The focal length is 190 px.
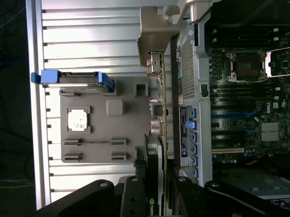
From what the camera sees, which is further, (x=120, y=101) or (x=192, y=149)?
(x=192, y=149)

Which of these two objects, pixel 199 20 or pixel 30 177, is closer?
pixel 199 20

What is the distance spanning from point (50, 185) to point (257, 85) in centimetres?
55.8

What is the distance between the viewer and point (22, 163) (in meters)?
1.268

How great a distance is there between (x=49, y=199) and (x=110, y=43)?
16.31 inches

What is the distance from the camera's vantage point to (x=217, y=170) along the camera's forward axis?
374 millimetres

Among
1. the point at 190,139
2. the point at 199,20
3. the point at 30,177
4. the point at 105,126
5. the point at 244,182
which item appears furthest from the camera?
the point at 30,177

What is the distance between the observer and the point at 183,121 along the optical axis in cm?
44.0

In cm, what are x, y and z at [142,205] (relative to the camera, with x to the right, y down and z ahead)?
(-0.1, 4.2, 7.9)

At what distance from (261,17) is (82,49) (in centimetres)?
41.0

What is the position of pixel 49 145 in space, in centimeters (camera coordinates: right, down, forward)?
(-23.5, 9.2, 45.2)

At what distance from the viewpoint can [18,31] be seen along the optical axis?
4.171 ft

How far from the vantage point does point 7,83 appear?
126.4cm

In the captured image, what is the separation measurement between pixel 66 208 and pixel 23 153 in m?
1.458

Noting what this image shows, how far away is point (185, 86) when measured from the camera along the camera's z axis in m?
0.377

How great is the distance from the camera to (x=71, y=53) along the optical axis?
17.81 inches

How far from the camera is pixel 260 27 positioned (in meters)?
0.436
